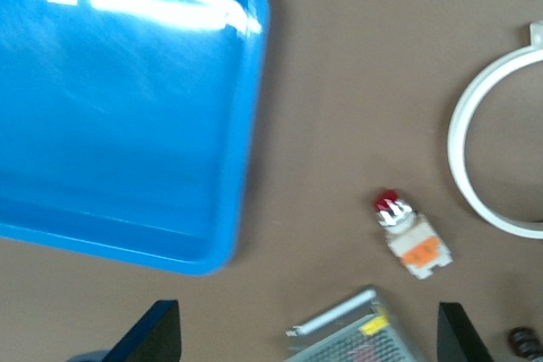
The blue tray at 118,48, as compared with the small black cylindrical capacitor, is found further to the left in the image.
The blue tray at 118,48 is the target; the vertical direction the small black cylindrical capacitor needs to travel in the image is up.
